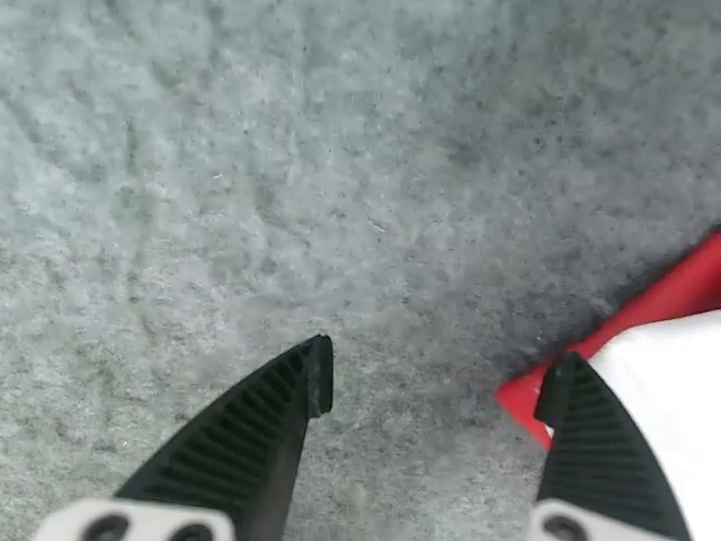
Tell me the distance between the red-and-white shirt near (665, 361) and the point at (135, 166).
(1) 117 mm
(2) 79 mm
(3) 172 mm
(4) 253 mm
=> 3
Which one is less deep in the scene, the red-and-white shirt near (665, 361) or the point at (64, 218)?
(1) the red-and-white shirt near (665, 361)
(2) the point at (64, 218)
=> 1
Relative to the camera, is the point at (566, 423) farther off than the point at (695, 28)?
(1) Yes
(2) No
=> 2
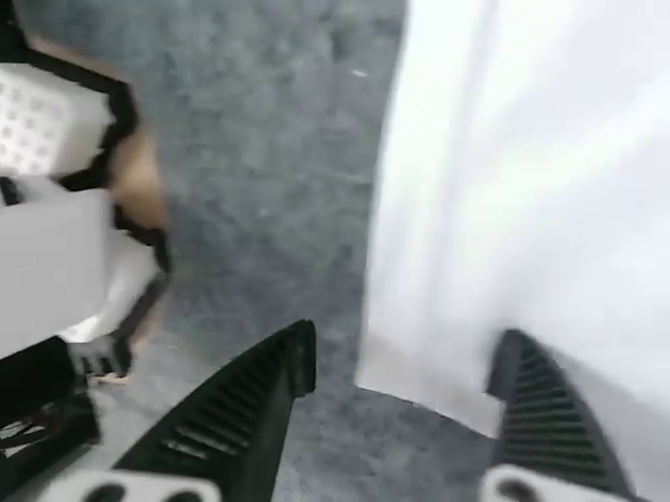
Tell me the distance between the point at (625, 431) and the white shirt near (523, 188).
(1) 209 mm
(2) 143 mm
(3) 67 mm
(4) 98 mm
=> 3
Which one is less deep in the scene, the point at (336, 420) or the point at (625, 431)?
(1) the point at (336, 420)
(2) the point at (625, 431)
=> 2
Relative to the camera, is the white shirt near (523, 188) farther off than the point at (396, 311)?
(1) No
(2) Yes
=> 1
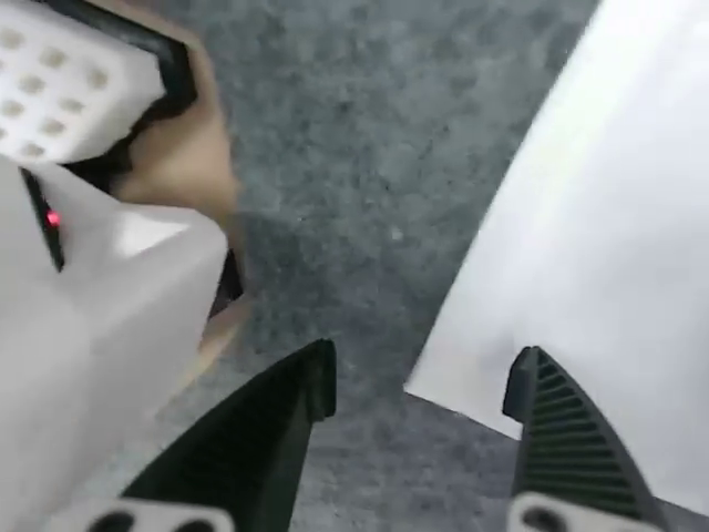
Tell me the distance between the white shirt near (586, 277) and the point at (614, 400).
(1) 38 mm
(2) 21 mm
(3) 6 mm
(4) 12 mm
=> 1
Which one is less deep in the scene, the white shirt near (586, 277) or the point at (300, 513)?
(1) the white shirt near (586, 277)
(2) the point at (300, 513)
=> 1
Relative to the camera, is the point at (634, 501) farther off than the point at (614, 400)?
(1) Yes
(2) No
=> 2
